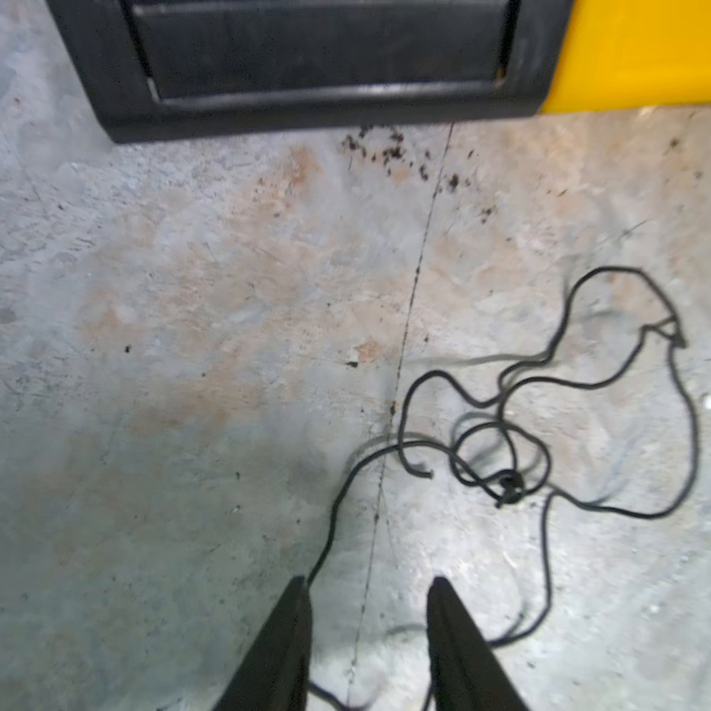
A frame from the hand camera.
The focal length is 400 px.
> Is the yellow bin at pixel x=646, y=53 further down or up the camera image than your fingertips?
In the camera image, the yellow bin at pixel x=646, y=53 appears further up.
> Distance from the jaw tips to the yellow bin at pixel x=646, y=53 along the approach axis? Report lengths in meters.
About 0.064 meters, forward only.
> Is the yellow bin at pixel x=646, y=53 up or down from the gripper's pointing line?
It's up.
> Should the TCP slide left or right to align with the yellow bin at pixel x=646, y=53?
Easy: right.
